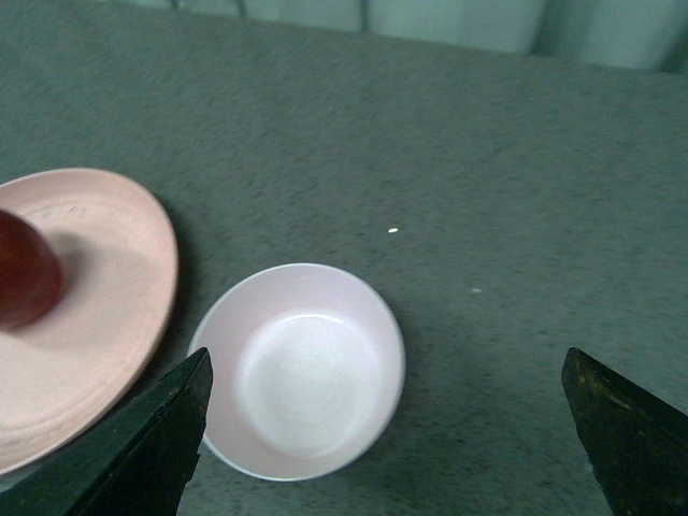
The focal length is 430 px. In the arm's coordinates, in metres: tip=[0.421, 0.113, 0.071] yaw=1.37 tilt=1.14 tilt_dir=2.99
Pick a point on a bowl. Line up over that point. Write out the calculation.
Bowl: pixel (303, 369)
Where the gripper would land: (391, 478)
Gap right in the picture ≈ -0.052 m
Gap up in the picture ≈ 0.062 m
Picture right, in the arm's axes = (cos(yaw), sin(yaw)) = (cos(1.37), sin(1.37)) = (0.199, 0.980)
Picture up, in the arm's axes = (-sin(yaw), cos(yaw)) = (-0.980, 0.199)
Move = gap right * picture right + gap up * picture up = -0.052 * (0.199, 0.980) + 0.062 * (-0.980, 0.199) = (-0.071, -0.039) m
Target = tip + move = (0.421, 0.113) + (-0.071, -0.039) = (0.350, 0.074) m
Distance to move = sqrt((-0.071)^2 + (-0.039)^2) = 0.081 m
Lined up already (within 0.02 m)? 0.081 >= 0.02, so no
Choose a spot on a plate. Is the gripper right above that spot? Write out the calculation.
Plate: pixel (96, 311)
Where the gripper would land: (391, 478)
Gap right in the picture ≈ -0.208 m
Gap up in the picture ≈ 0.109 m
Picture right, in the arm's axes = (cos(yaw), sin(yaw)) = (cos(1.37), sin(1.37)) = (0.199, 0.980)
Picture up, in the arm's axes = (-sin(yaw), cos(yaw)) = (-0.980, 0.199)
Move = gap right * picture right + gap up * picture up = -0.208 * (0.199, 0.980) + 0.109 * (-0.980, 0.199) = (-0.148, -0.182) m
Target = tip + move = (0.421, 0.113) + (-0.148, -0.182) = (0.273, -0.069) m
Distance to move = sqrt((-0.148)^2 + (-0.182)^2) = 0.235 m
Lined up (within 0.02 m)? 0.235 >= 0.02, so no
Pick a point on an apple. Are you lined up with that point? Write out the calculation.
Apple: pixel (25, 269)
Where the gripper would land: (391, 478)
Gap right in the picture ≈ -0.229 m
Gap up in the picture ≈ 0.115 m
Picture right, in the arm's axes = (cos(yaw), sin(yaw)) = (cos(1.37), sin(1.37)) = (0.199, 0.980)
Picture up, in the arm's axes = (-sin(yaw), cos(yaw)) = (-0.980, 0.199)
Move = gap right * picture right + gap up * picture up = -0.229 * (0.199, 0.980) + 0.115 * (-0.980, 0.199) = (-0.158, -0.202) m
Target = tip + move = (0.421, 0.113) + (-0.158, -0.202) = (0.263, -0.089) m
Distance to move = sqrt((-0.158)^2 + (-0.202)^2) = 0.256 m
Lined up (within 0.02 m)? 0.256 >= 0.02, so no
